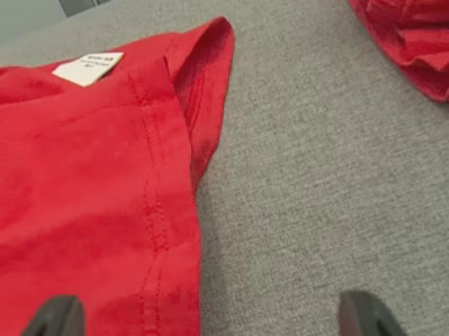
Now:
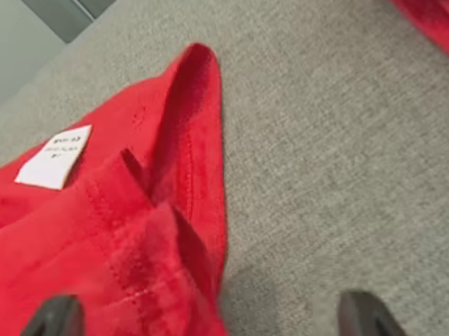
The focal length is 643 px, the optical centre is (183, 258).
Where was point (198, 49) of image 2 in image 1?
[222, 21]
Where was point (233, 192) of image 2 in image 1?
[229, 113]
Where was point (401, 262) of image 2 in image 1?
[334, 165]
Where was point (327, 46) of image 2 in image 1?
[315, 44]
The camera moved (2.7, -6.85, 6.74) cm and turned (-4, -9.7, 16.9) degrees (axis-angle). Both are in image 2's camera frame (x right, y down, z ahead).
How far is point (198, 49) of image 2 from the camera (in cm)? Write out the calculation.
Same point in image 1: (222, 21)
Lens distortion: small
Without the rotation = (222, 21) rotated by (4, 9.7, -16.9) degrees = (253, -53)
Parallax in y = -53 - 49 = -102 px
Pixels from centre = -53 - 258 = -311 px
Depth = (focal length * move down - pixels from centre * move ahead) / parallax = (643 * (-6.85) - (-311) * 6.74) / (-102) = (-4404.55 - (-2096.14)) / (-102) = -2308.41 / (-102) = 22.6 cm
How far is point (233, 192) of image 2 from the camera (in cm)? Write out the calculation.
Same point in image 1: (229, 113)
Lens distortion: small
Without the rotation = (229, 113) rotated by (4, 9.7, -16.9) degrees = (288, 38)
Parallax in y = 38 - 192 = -154 px
Pixels from centre = 38 - 258 = -220 px
Depth = (focal length * move down - pixels from centre * move ahead) / parallax = (643 * (-6.85) - (-220) * 6.74) / (-154) = (-4404.55 - (-1482.8)) / (-154) = -2921.75 / (-154) = 19.0 cm
